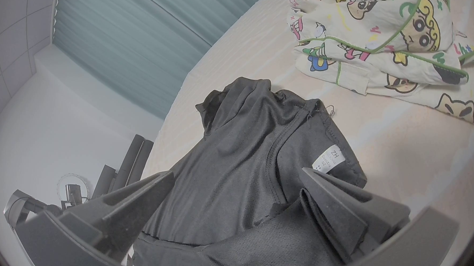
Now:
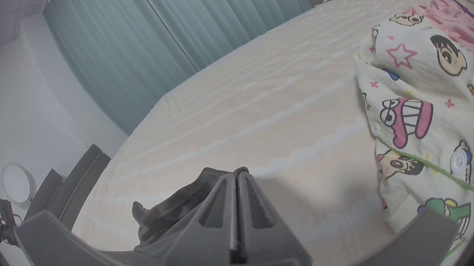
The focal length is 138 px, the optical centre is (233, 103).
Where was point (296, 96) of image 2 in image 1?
[270, 38]
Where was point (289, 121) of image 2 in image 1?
[265, 51]
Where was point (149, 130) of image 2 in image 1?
[186, 96]
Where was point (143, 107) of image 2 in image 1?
[172, 91]
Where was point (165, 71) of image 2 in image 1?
[183, 54]
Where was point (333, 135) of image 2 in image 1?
[282, 49]
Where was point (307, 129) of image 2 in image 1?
[272, 51]
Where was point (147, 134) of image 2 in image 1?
[185, 99]
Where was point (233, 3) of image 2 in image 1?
out of view
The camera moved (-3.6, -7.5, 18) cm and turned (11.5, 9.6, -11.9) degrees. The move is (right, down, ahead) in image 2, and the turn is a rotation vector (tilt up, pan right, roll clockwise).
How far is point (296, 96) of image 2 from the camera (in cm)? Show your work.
Same point in image 1: (270, 38)
Lens distortion: too large to triangulate
Estimated depth ≈ 21.6 cm
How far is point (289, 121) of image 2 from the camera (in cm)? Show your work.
Same point in image 1: (265, 51)
Lens distortion: small
Corrected for the turn = (265, 51) rotated by (-11.5, -9.6, 11.9) degrees = (247, 86)
Disparity in x = 247 - 289 = -42 px
Pixels from centre = 247 - 233 = 14 px
Depth = (focal length * move right - pixels from centre * move ahead) / disparity = (138 * (-3.6) - 14 * 18) / (-42) = (-496.8 - 252) / (-42) = -748.8 / (-42) = 17.8 cm
